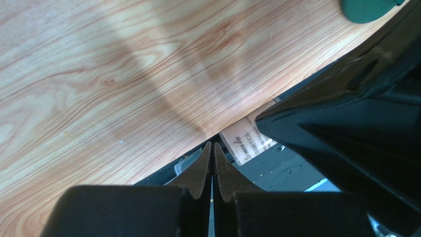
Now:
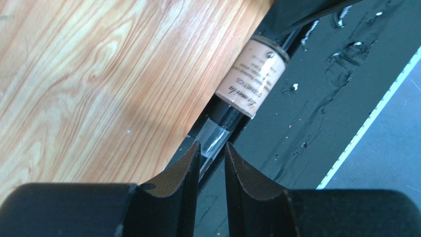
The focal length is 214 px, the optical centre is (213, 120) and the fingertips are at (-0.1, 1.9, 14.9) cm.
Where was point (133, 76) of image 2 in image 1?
[153, 94]
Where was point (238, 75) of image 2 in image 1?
[249, 129]
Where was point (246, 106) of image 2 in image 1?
[242, 159]
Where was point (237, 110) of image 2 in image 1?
[232, 157]
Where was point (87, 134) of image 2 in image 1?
[75, 133]
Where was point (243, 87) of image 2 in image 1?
[249, 143]
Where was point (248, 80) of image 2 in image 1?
[256, 138]
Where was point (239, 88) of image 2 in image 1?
[244, 142]
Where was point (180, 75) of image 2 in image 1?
[198, 108]
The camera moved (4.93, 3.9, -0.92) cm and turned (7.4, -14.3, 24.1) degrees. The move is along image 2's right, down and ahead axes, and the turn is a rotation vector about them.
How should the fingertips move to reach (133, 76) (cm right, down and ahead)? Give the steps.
Match in image 1: (153, 94)
Lens distortion: small
With the camera's turn undone = (153, 94) rotated by (-7.4, 14.3, -24.1) degrees = (207, 136)
Shift in x = 207 - 133 = 74 px
Pixels from centre = 207 - 213 = -6 px
Depth = (focal length * move right - pixels from centre * move ahead) / shift = (214 * 4.93 - (-6) * (-0.92)) / 74 = (1055.02 - 5.52) / 74 = 1049.5 / 74 = 14.2 cm
Right of the camera = (x - centre x) * depth / focal length = (133 - 213) * 14.2 / 214 = -5.3 cm
Down from the camera = (y - centre y) * depth / focal length = (76 - 120) * 14.2 / 214 = -2.9 cm
Offset = (right, down, depth) - fingertips = (-5.3, -2.9, 14.2) - (-0.1, 1.9, 14.9) = (-5.2, -4.8, -0.7) cm
Would closing now pinch that exact spot? no
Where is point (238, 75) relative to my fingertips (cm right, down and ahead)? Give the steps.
Match in image 1: (249, 129)
Lens distortion: small
With the camera's turn undone = (249, 129) rotated by (-7.4, 14.3, -24.1) degrees = (313, 129)
Shift in x = 313 - 238 = 75 px
Pixels from centre = 313 - 213 = 100 px
Depth = (focal length * move right - pixels from centre * move ahead) / shift = (214 * 4.93 - 100 * (-0.92)) / 75 = (1055.02 - (-92)) / 75 = 1147.02 / 75 = 15.3 cm
Right of the camera = (x - centre x) * depth / focal length = (238 - 213) * 15.3 / 214 = 1.8 cm
Down from the camera = (y - centre y) * depth / focal length = (75 - 120) * 15.3 / 214 = -3.2 cm
Offset = (right, down, depth) - fingertips = (1.8, -3.2, 15.3) - (-0.1, 1.9, 14.9) = (1.9, -5.1, 0.4) cm
Would closing now pinch that exact spot? no
